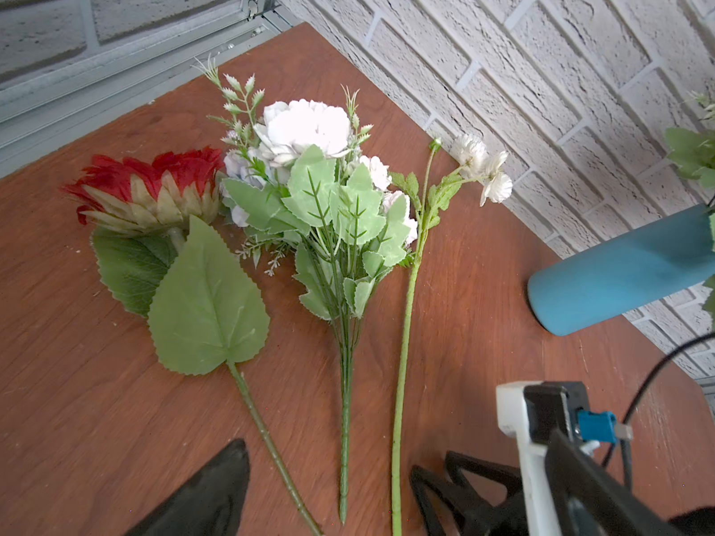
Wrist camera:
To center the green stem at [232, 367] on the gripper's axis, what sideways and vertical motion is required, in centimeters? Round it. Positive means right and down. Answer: -11, 5
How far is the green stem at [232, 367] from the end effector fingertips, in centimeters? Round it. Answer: 16
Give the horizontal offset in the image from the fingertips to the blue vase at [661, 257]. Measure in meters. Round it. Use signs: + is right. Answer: 0.30
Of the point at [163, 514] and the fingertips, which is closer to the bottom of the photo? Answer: the point at [163, 514]
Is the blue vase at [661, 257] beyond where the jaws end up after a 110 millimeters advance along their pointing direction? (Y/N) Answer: Y
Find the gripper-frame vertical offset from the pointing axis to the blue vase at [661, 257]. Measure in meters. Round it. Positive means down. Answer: 0.04
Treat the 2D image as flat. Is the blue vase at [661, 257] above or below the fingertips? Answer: above
